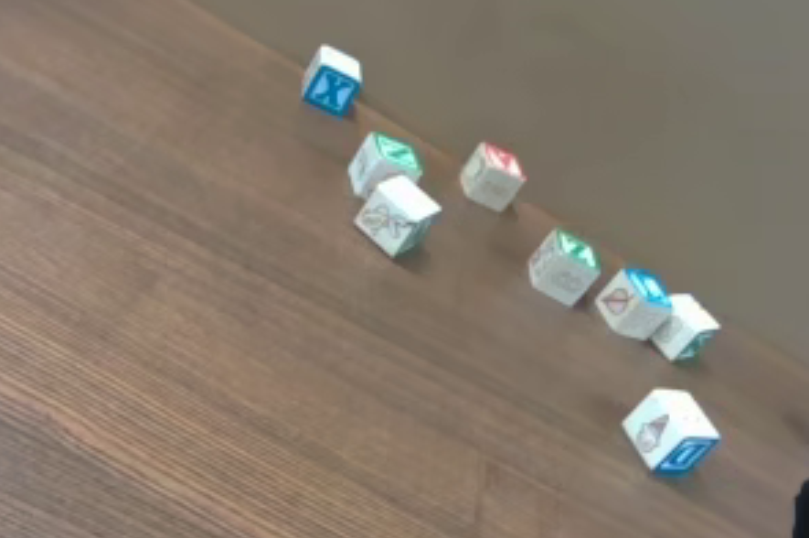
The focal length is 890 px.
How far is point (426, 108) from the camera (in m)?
0.633
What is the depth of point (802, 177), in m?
0.612
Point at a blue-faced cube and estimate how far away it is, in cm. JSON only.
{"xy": [670, 429], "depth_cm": 44.6}
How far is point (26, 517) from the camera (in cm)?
26.2
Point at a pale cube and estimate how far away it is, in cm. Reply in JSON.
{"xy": [396, 218], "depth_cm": 47.6}
